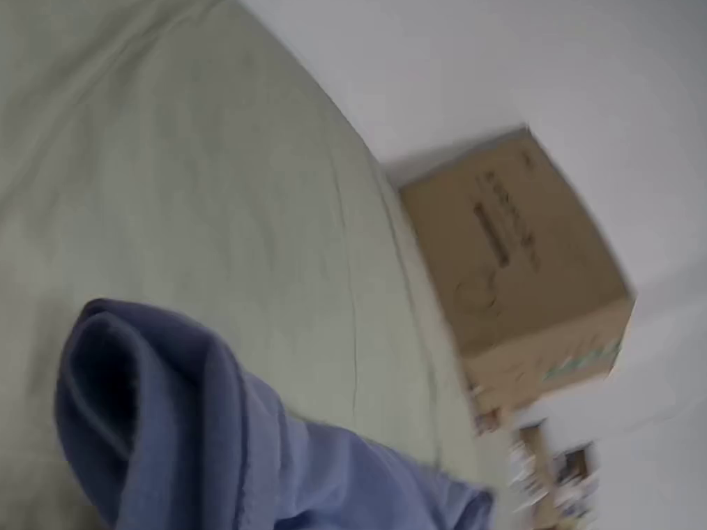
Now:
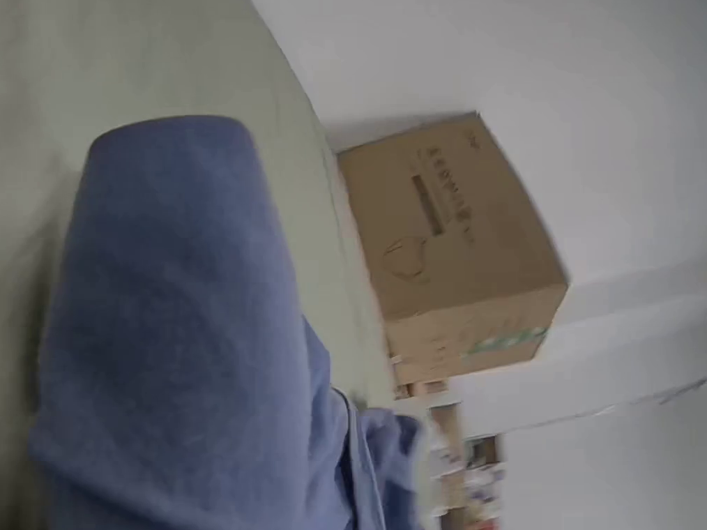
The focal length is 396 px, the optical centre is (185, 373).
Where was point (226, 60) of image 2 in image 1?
[296, 155]
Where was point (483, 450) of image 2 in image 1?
[575, 462]
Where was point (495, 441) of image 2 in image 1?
[585, 453]
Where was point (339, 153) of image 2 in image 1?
[401, 189]
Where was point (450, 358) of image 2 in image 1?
[529, 384]
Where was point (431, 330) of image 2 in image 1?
[508, 361]
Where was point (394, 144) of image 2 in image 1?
[451, 172]
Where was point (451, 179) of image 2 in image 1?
[511, 202]
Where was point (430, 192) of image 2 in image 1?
[493, 218]
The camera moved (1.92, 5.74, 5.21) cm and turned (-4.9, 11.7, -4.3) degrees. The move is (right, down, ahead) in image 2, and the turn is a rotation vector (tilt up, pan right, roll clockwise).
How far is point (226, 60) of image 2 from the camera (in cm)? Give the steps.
In image 1: (296, 155)
Lens distortion: too large to triangulate
Estimated depth ≈ 31.5 cm
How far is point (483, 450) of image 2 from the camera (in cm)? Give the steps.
In image 1: (575, 462)
Lens distortion: too large to triangulate
Estimated depth ≈ 247.6 cm
